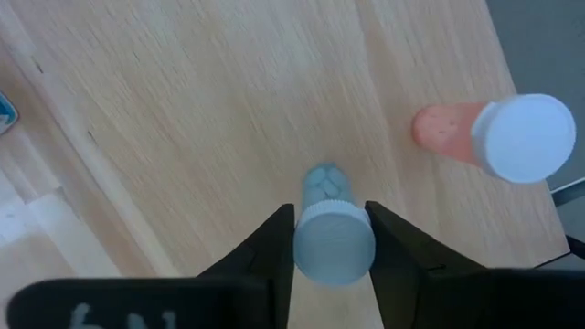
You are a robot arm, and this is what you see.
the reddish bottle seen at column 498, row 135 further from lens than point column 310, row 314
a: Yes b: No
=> b
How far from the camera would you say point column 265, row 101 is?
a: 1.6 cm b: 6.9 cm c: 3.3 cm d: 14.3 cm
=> d
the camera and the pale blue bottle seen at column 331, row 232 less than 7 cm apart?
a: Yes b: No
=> b
